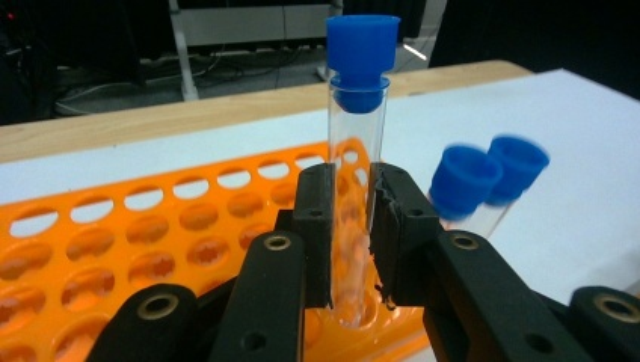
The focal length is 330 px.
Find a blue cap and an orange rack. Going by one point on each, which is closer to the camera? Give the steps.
Blue cap: at (467, 175), depth: about 8.5 cm
Orange rack: at (98, 242), depth: about 14.3 cm
Depths: 8.5 < 14.3
Answer: blue cap
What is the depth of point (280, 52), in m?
2.14
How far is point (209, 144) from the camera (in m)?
0.28
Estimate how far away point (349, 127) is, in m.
0.07
